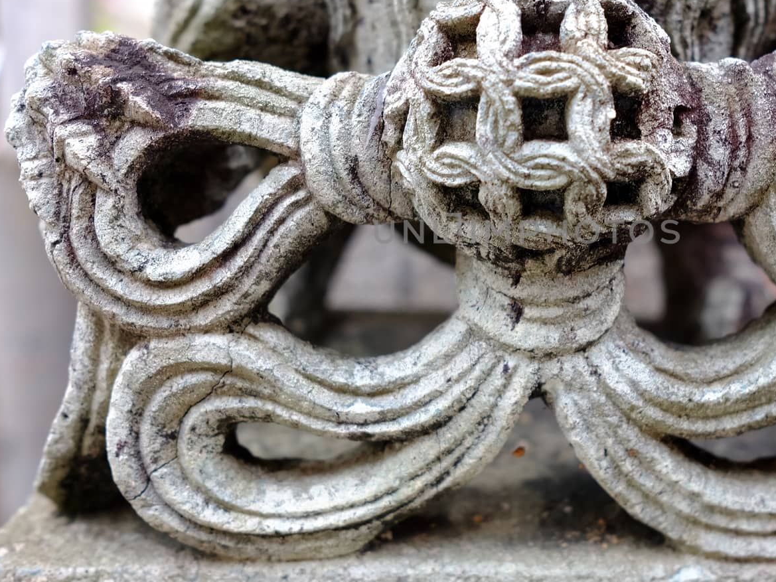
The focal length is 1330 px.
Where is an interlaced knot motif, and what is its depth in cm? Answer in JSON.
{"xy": [535, 111], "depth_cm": 38.4}
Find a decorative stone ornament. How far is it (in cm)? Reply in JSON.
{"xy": [529, 271], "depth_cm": 42.0}
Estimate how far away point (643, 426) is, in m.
0.437
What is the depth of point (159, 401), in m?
0.433
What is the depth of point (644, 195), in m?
0.389
